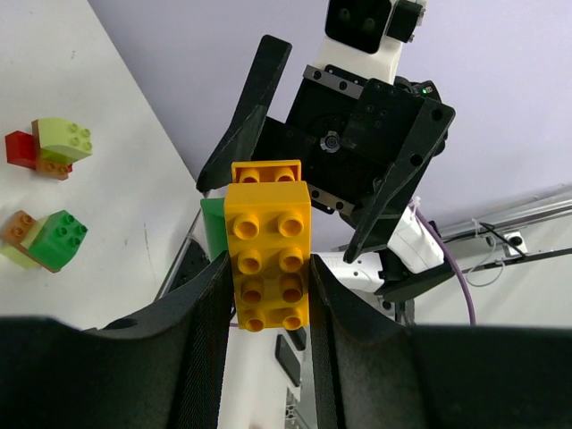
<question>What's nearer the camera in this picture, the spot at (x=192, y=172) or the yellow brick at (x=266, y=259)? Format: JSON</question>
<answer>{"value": "yellow brick at (x=266, y=259)"}</answer>
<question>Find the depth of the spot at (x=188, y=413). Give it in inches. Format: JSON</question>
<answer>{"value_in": 3}</answer>
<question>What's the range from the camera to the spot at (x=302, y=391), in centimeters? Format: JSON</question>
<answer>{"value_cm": 100}</answer>
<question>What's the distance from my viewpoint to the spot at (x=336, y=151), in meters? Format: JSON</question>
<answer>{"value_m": 0.25}</answer>
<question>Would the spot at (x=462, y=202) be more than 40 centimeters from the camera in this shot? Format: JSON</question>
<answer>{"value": true}</answer>
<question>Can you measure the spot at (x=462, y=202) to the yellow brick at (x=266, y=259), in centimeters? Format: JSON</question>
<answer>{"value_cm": 80}</answer>
